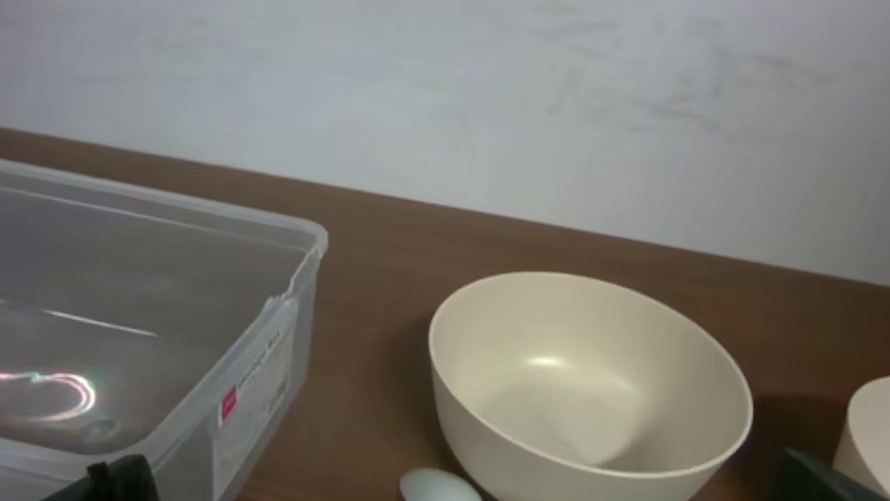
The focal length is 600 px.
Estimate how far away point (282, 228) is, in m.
0.329
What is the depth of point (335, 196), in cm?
62.5
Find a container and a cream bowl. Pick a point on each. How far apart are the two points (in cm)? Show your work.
Container: pixel (89, 305), depth ~ 38.1 cm
Cream bowl: pixel (594, 405), depth ~ 37.7 cm
Offset across the image ~ 32.7 cm
Depth offset = 38.1 - 37.7 = 0.4 cm
Straight-line distance = sqrt(offset across the image**2 + depth offset**2) = sqrt(32.7**2 + 0.4**2) = 32.7 cm
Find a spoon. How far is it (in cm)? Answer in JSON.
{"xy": [443, 500], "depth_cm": 29.3}
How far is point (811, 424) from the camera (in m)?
0.401
